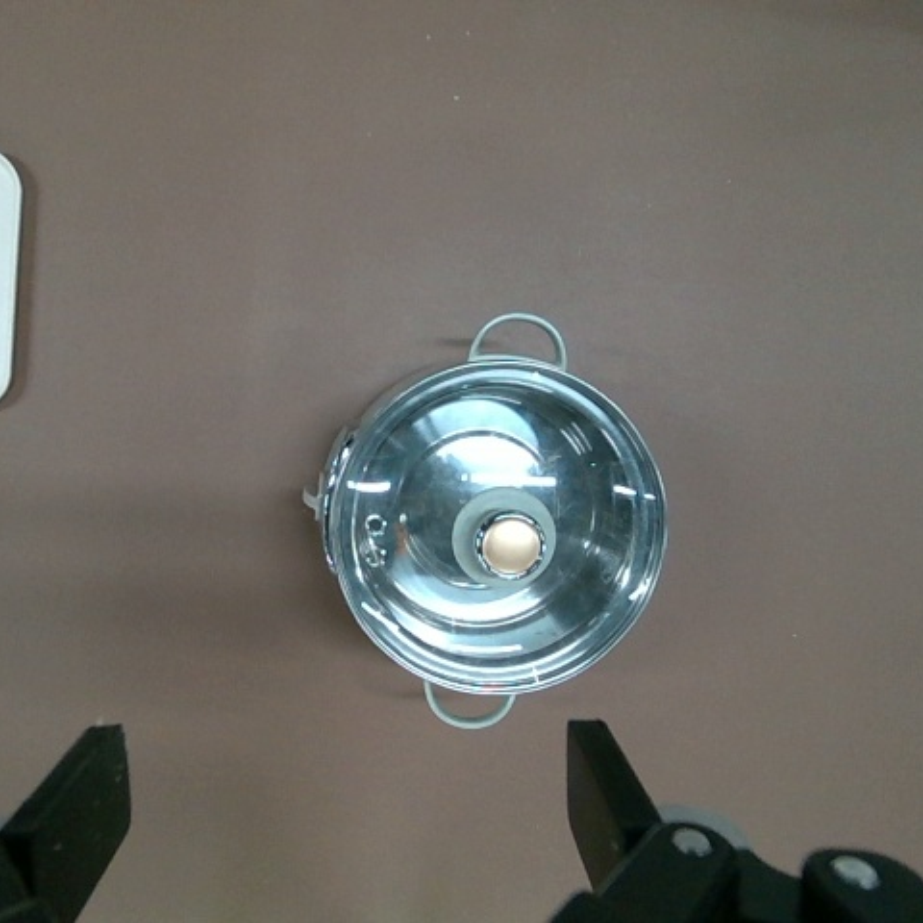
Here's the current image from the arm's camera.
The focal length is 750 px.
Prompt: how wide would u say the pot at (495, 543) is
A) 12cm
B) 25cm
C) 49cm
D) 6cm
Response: B

